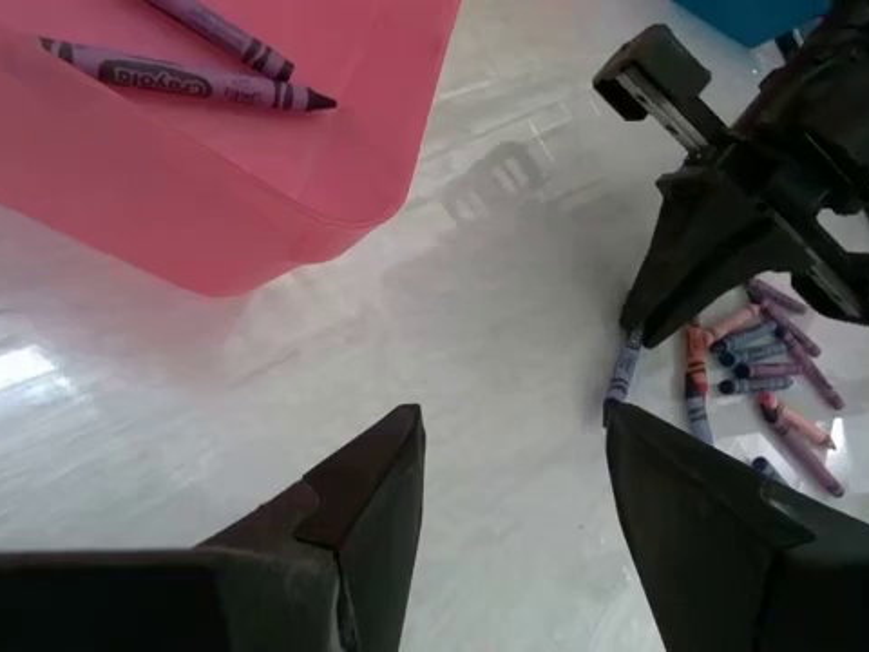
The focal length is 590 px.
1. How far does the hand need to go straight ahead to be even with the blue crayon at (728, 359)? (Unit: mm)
Roughly 217 mm
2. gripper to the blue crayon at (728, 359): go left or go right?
Right
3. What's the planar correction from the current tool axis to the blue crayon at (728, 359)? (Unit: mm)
Right: 144 mm / down: 77 mm
